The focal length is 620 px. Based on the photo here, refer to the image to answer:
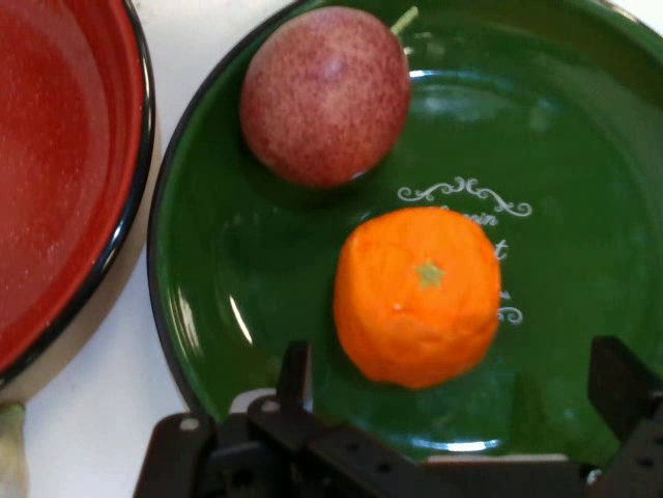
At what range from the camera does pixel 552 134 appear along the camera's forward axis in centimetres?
26.5

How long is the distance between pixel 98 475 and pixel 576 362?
0.18m

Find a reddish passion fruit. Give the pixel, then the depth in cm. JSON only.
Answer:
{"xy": [324, 93], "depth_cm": 21.2}

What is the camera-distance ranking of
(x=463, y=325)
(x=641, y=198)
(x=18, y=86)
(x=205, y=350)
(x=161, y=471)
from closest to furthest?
1. (x=161, y=471)
2. (x=463, y=325)
3. (x=205, y=350)
4. (x=641, y=198)
5. (x=18, y=86)

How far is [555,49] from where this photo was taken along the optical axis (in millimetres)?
264

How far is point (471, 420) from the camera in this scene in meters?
0.24

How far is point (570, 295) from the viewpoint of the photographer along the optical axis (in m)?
0.25

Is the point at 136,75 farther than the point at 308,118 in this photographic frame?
Yes

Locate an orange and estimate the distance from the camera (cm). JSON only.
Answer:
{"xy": [416, 295], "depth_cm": 20.1}

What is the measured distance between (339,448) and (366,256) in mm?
105

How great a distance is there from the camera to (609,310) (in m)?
0.24

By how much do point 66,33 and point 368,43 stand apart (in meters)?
0.14

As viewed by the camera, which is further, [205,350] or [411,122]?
[411,122]

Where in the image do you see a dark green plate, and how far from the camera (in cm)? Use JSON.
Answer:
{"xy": [580, 125], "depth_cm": 26.4}

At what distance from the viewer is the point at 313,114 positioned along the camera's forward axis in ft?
0.70

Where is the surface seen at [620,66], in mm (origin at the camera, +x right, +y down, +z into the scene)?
(116, -73, 256)

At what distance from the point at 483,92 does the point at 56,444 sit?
22.3 centimetres

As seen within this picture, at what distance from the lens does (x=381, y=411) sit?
23.8 cm

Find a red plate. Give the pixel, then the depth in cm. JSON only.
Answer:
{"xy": [52, 157], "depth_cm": 27.1}

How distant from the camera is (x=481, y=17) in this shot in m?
0.27

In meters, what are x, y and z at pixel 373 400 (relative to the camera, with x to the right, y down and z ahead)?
(0.016, 0.058, 0.239)
